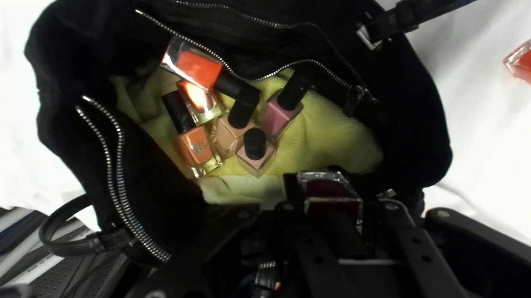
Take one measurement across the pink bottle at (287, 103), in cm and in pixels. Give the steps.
True span ≈ 2.6 cm
Edges: (274, 93), (298, 113)
Span in the image = √((298 - 274)² + (113 - 93)²) = 31 px
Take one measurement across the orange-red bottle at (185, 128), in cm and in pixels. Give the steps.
True span ≈ 8.0 cm
Edges: (167, 94), (208, 172)
Span in the image = √((208 - 167)² + (172 - 94)²) = 88 px
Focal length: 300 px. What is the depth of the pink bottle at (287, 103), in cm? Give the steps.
Depth = focal length · true span / span in the image = 300 · 2.6 / 31 = 25.2 cm
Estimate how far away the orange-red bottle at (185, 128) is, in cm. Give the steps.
Depth = focal length · true span / span in the image = 300 · 8.0 / 88 = 27.3 cm
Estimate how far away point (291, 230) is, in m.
0.103
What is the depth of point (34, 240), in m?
0.898
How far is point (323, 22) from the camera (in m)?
0.215
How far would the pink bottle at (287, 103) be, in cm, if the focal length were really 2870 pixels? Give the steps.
Depth = focal length · true span / span in the image = 2870 · 2.6 / 31 = 240.7 cm
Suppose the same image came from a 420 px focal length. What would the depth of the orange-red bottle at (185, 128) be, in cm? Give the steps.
Depth = focal length · true span / span in the image = 420 · 8.0 / 88 = 38.2 cm
